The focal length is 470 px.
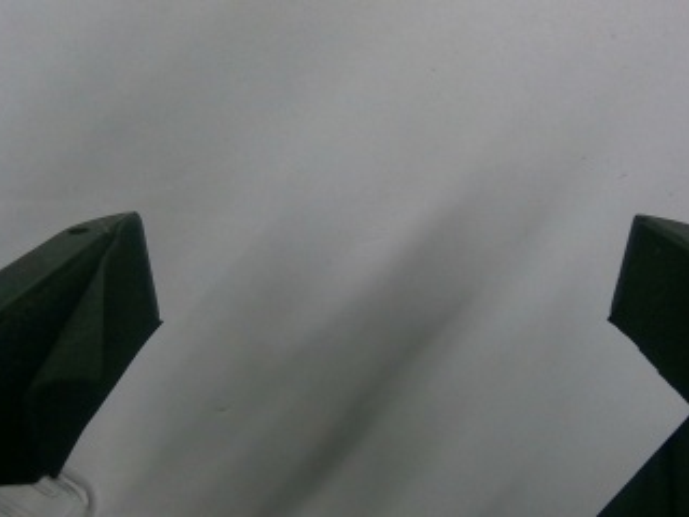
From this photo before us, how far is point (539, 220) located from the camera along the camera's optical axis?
131mm

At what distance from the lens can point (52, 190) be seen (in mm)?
121

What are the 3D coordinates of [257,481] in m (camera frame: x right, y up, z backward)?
(-0.025, -0.064, -0.134)

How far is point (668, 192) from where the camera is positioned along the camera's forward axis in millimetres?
133

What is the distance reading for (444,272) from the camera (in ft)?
0.430

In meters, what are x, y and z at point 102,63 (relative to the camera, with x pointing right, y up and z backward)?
(-0.060, 0.049, -0.118)

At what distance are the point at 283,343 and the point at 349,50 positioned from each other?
0.264 feet

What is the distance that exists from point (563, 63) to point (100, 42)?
0.400 feet

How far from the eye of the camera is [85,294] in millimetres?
70

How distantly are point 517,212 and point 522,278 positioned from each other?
0.76 inches

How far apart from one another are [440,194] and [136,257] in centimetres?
7.9

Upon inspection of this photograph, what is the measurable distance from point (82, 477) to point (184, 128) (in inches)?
3.89

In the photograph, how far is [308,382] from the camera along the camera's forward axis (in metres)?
0.132

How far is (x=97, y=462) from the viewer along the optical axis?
0.425ft

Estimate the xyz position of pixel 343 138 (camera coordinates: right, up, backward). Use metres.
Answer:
(0.000, 0.032, -0.124)

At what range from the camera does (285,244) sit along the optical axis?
0.127m

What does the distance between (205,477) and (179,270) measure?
5.9 cm

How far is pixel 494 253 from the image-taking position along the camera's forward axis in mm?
131
